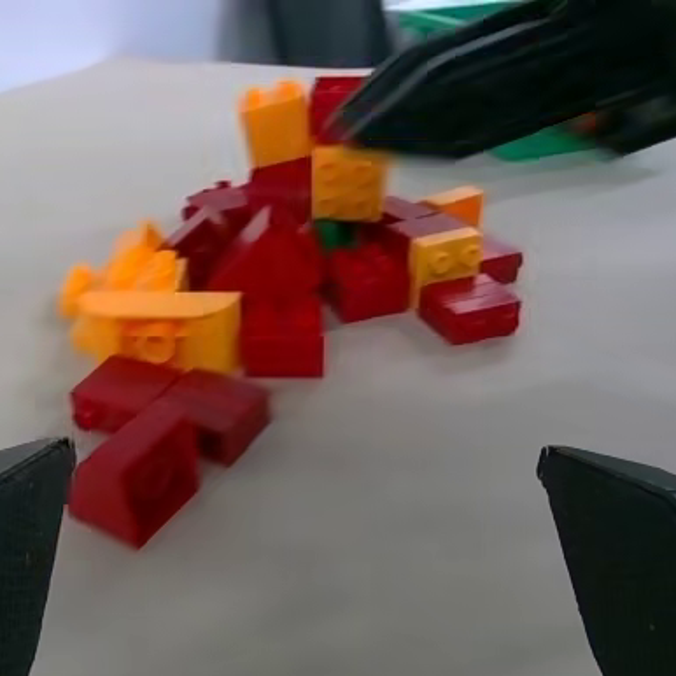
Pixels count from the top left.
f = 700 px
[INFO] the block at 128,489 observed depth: 19 cm
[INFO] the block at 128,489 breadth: 4 cm
